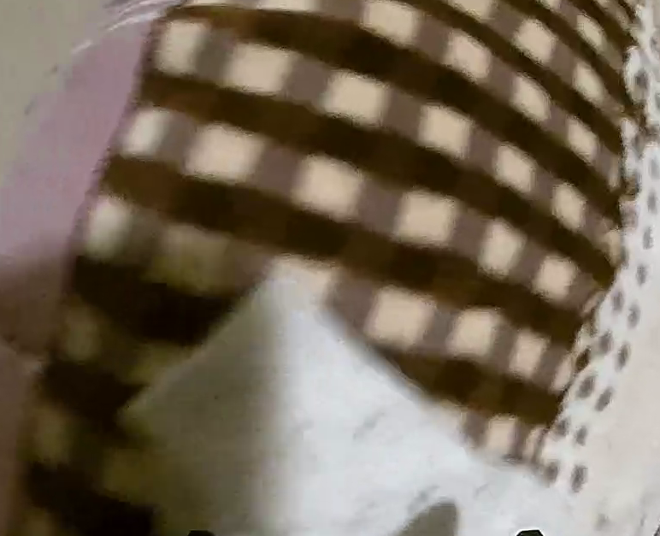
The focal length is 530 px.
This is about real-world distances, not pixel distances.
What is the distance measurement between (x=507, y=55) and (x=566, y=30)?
0.143ft

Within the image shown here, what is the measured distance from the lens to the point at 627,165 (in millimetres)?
191

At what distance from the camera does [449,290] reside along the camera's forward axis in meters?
0.139

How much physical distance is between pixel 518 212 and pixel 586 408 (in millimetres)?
81

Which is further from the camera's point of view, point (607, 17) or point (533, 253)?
point (607, 17)

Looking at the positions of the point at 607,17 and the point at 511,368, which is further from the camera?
the point at 607,17

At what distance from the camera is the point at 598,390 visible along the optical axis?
17.8cm

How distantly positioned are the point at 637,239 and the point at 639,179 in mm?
27

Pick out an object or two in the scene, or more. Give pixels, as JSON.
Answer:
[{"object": "brown checked blanket", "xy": [383, 101]}]

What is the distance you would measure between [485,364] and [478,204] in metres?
0.047

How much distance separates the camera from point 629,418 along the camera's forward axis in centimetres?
19.0

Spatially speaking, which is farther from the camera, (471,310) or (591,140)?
(591,140)

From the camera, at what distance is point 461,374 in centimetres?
14.1

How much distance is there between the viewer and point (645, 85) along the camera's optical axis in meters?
0.203

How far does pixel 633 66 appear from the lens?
198mm

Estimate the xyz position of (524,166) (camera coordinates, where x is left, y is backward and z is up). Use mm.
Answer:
(-60, -156, 34)

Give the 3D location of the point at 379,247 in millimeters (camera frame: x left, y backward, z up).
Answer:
(-12, -127, 5)

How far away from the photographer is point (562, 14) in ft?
0.559
